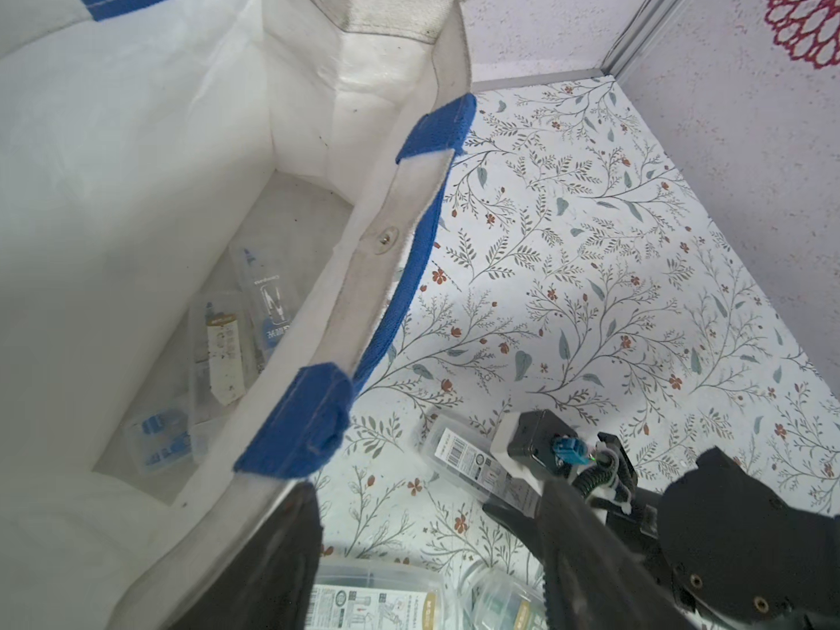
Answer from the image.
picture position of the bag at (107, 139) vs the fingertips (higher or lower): Higher
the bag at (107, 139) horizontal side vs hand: Left
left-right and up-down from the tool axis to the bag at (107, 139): 0.183 metres to the left and 0.059 metres up
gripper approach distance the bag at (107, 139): 0.159 metres
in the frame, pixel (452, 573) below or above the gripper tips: Below
